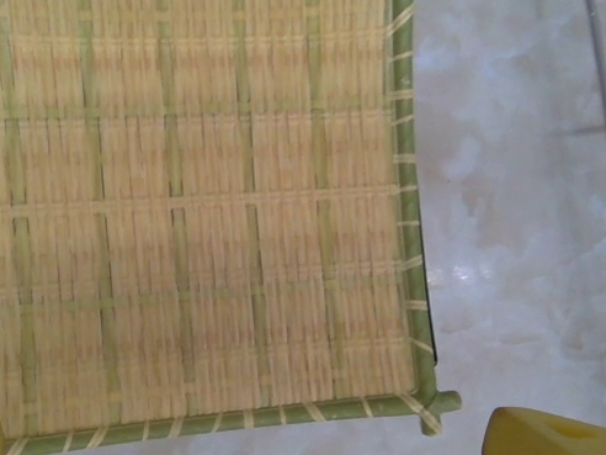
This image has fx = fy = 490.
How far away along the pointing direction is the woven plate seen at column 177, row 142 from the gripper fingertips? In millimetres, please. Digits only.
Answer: 150
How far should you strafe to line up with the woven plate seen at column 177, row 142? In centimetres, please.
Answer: left by 3.0
